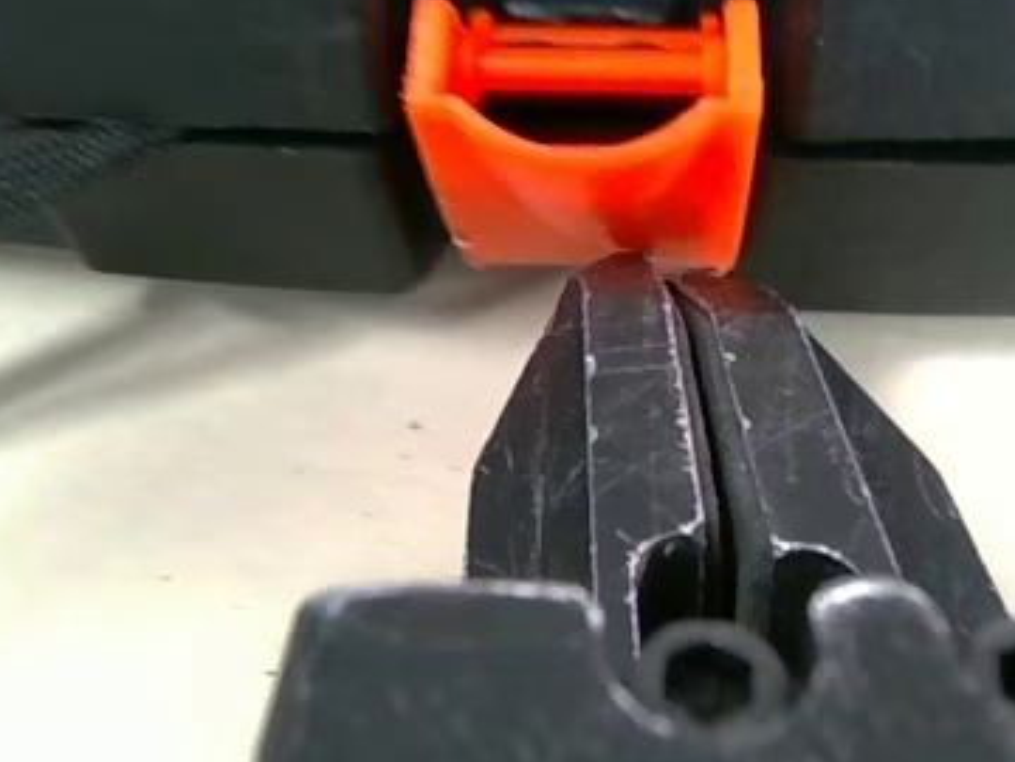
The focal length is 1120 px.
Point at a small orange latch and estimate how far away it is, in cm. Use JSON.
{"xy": [663, 193], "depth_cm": 8.6}
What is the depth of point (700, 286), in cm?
8.9
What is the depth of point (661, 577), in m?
0.060
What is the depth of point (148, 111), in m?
0.101
